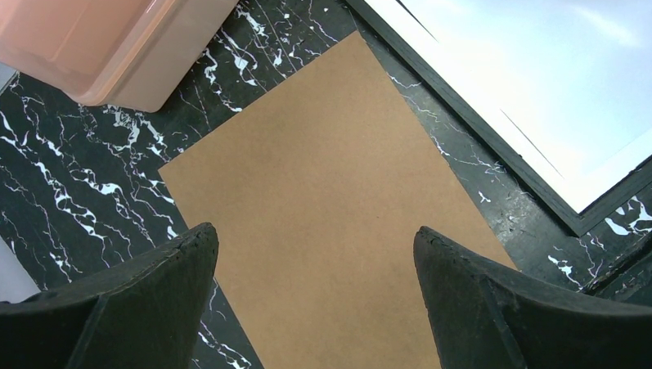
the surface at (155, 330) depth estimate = 92 mm
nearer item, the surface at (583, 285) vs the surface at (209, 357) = the surface at (583, 285)
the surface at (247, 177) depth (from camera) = 428 mm
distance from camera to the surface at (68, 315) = 60 mm
